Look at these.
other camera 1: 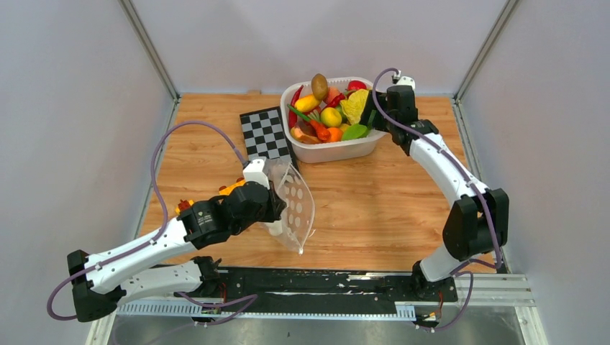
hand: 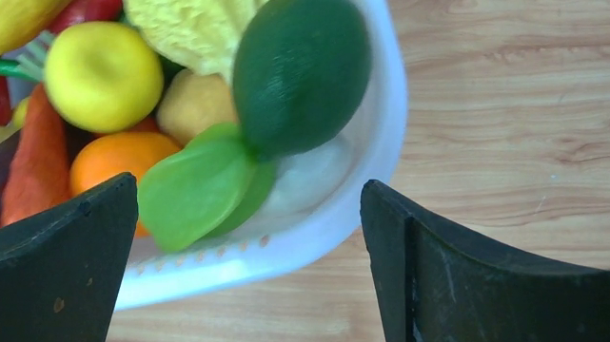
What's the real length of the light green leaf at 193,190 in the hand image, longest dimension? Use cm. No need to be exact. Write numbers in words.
seven centimetres

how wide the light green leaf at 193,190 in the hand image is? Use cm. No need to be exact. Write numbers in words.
four centimetres

